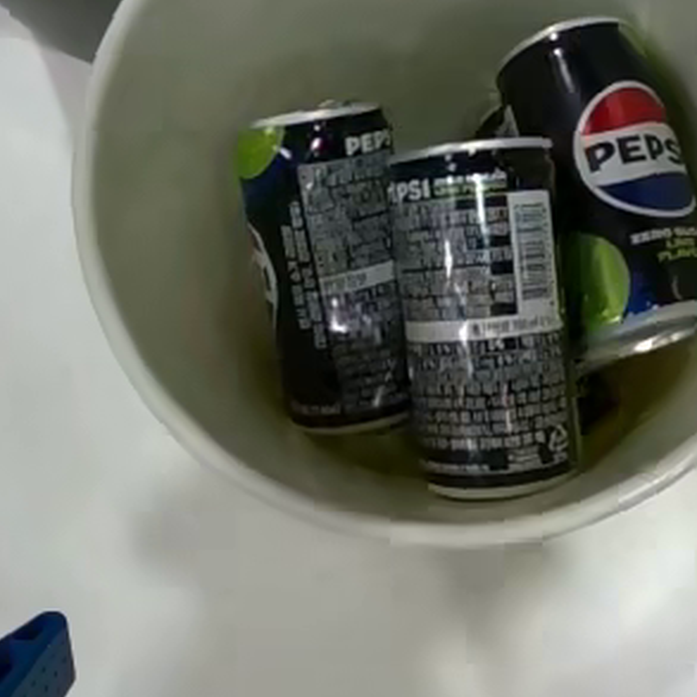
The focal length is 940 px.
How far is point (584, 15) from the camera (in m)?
0.332
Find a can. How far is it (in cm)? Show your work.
Position in the image: (486, 336)
Opposite edges: (468, 144), (500, 494)
Apparent size = √((500 - 468)² + (494 - 144)²) = 351 px
Physical size ≈ 10.2 cm
Depth = focal length × physical size / apparent size = 940 × 10.2 / 351 = 27.3 cm
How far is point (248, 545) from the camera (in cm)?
46.9
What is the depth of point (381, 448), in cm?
32.6
